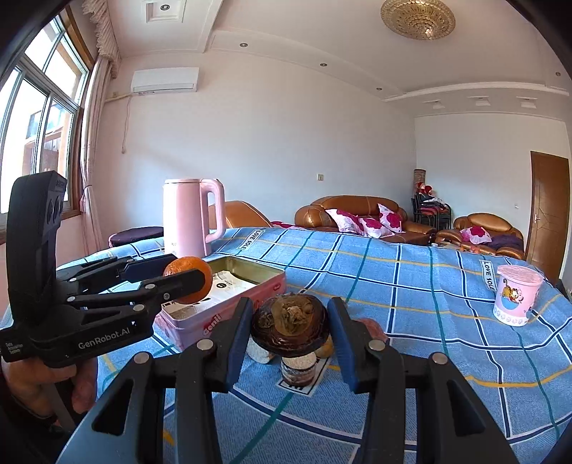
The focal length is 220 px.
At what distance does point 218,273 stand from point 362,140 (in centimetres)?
345.2

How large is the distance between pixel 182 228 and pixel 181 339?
1.248 feet

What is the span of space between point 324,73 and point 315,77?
8.84 inches

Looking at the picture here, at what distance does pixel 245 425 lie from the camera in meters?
0.130

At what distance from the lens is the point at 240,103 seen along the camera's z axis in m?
2.161

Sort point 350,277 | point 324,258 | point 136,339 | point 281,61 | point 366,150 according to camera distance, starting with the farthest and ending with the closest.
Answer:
point 366,150, point 281,61, point 324,258, point 350,277, point 136,339

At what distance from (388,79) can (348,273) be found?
3.646m

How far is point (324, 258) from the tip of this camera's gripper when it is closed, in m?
0.367

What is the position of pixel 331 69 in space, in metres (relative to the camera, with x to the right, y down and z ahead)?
(0.631, -2.578, 2.382)

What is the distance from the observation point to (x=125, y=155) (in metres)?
1.712

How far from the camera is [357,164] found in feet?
10.260

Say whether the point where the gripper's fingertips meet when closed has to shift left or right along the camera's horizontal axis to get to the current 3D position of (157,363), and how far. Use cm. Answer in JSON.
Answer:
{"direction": "left", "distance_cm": 5.2}

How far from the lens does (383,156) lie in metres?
3.347

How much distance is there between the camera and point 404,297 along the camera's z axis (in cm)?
33.4

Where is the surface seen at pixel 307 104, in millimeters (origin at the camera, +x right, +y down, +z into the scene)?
(260, -1925, 2542)

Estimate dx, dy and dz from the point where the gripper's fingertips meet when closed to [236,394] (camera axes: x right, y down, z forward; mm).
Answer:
(-48, 97, 30)

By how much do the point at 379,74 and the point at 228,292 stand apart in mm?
3641

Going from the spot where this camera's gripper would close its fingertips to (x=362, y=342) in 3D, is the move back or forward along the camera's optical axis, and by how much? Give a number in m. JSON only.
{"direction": "back", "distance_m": 0.051}

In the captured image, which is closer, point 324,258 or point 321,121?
point 324,258

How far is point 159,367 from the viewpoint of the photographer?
0.206 ft

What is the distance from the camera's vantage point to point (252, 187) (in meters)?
2.497

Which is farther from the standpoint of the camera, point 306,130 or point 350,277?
point 306,130

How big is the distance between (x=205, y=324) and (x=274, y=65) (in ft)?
10.392

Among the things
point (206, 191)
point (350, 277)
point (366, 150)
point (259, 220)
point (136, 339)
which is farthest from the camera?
point (366, 150)

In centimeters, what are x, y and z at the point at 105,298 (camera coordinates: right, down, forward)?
(-11.2, 3.2, 9.6)

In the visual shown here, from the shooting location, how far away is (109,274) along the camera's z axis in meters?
0.143
